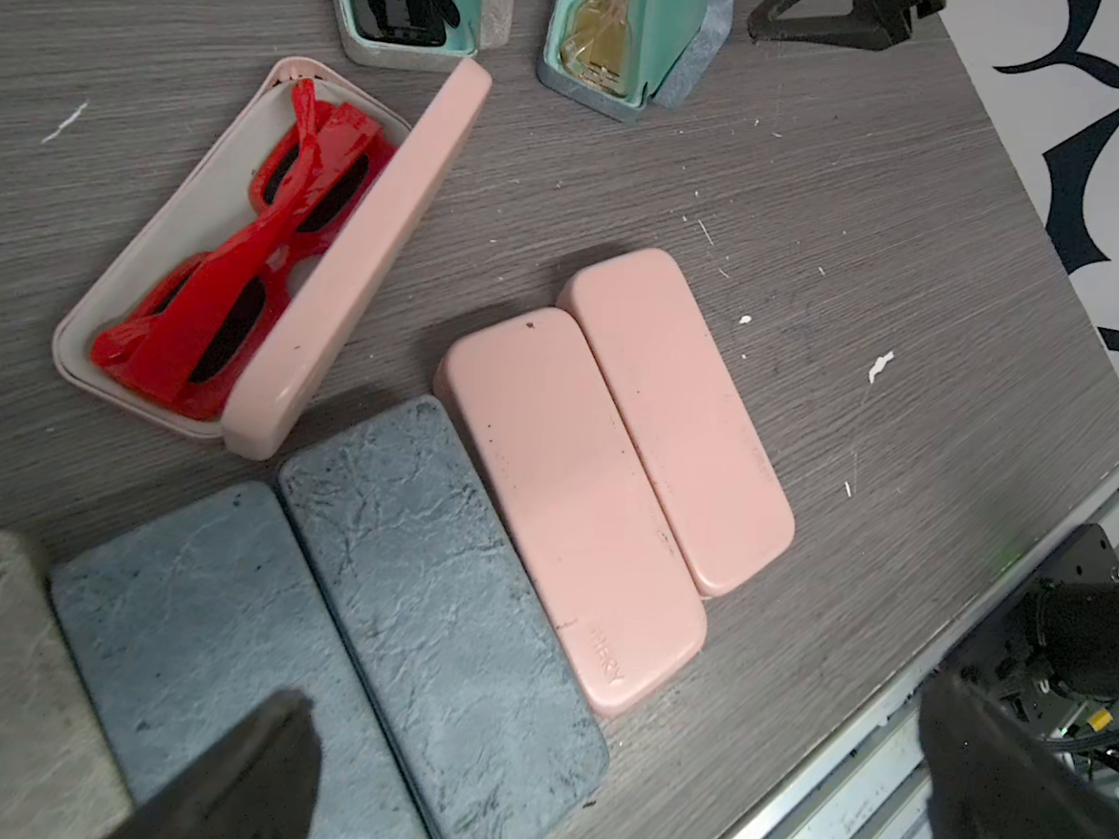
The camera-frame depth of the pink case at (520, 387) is 11 in.
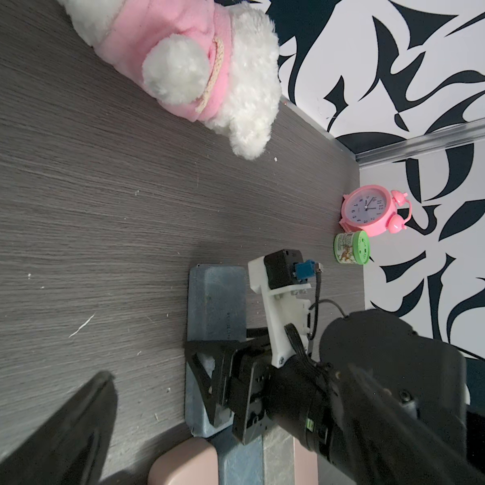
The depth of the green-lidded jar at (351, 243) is 23 in.
